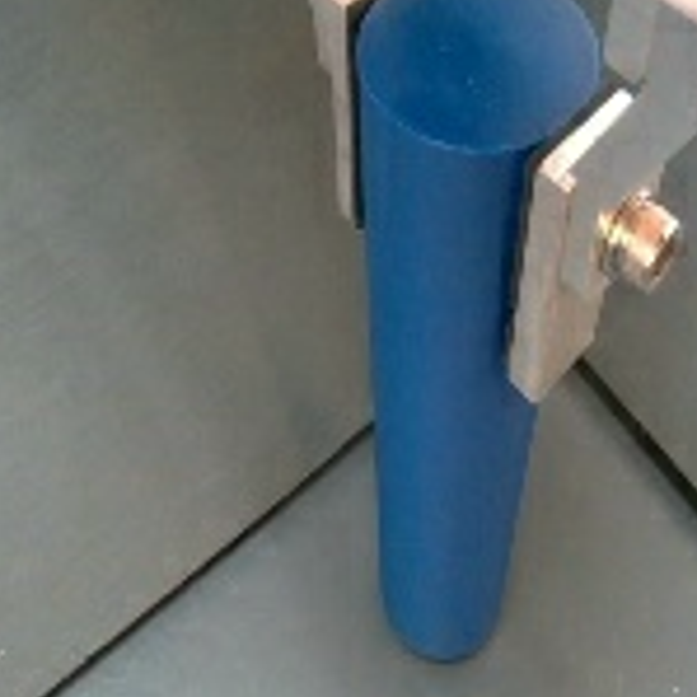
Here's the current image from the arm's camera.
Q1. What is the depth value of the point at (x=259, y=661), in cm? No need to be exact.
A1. About 24 cm

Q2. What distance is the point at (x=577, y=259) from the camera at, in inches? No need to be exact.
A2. About 5 in

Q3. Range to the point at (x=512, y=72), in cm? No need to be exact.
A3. About 13 cm

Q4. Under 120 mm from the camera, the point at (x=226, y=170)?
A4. No

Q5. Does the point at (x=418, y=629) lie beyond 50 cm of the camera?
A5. No

